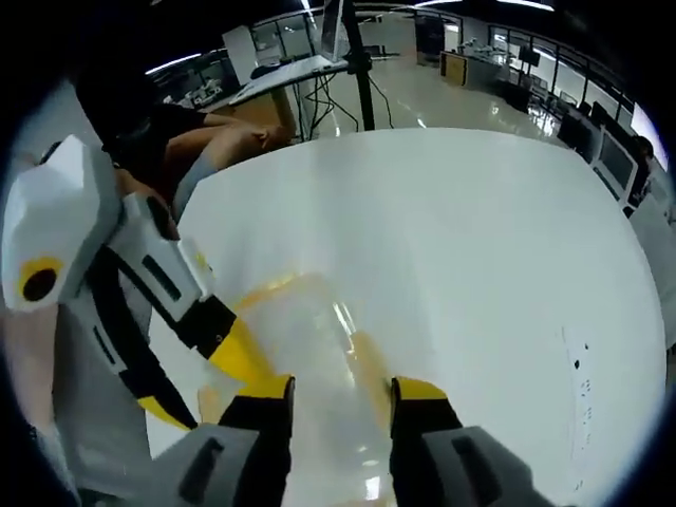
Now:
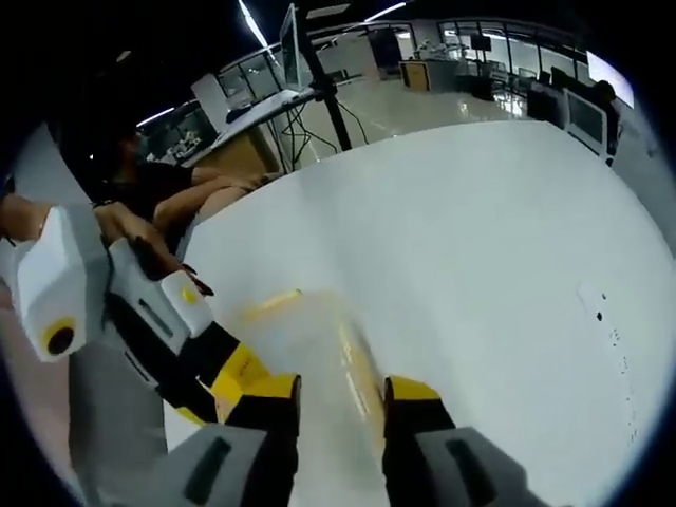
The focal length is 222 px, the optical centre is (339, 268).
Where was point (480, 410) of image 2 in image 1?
hidden
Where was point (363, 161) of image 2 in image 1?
[385, 145]
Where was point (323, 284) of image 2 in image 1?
[321, 268]
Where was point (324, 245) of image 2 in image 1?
[329, 227]
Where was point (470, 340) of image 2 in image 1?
[452, 356]
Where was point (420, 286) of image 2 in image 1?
[417, 292]
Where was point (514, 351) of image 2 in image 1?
[490, 376]
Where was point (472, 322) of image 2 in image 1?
[458, 339]
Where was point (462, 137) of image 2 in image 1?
[489, 146]
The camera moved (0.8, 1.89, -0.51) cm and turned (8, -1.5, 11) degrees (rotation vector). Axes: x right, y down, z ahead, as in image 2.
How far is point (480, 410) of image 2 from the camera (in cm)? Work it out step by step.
Match in image 1: hidden, so can't triangulate
Depth by eye ≈ 13.0 cm
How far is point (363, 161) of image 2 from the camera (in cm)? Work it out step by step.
Match in image 1: (385, 145)
Lens distortion: too large to triangulate
Depth by eye ≈ 39.7 cm
